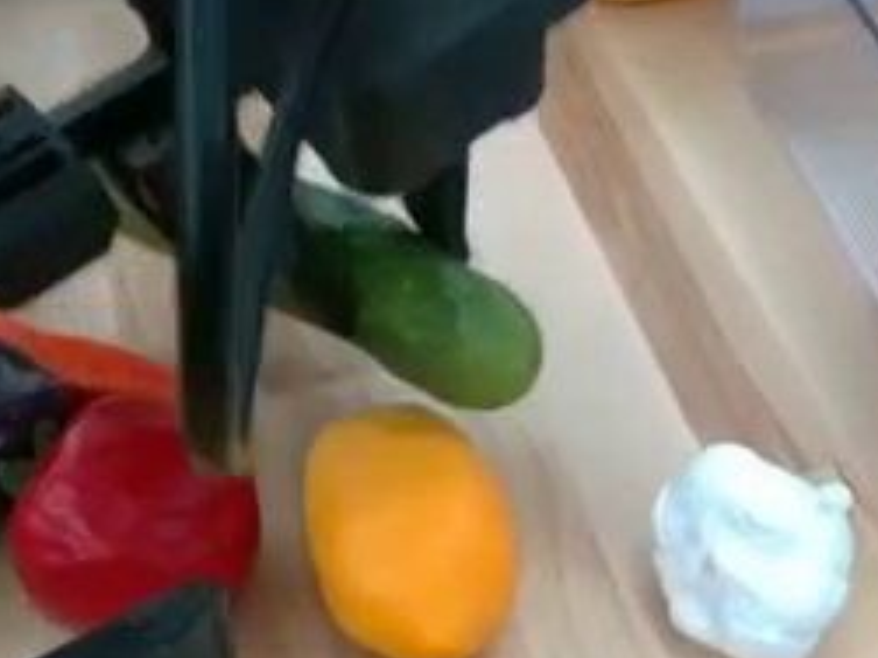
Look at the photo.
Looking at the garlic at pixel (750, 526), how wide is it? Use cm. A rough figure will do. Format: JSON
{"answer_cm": 6}
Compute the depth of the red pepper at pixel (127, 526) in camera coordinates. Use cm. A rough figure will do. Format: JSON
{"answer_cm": 29}
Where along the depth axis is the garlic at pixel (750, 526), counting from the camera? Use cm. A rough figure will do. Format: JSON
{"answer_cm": 30}
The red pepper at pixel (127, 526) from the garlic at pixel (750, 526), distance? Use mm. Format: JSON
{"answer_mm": 162}
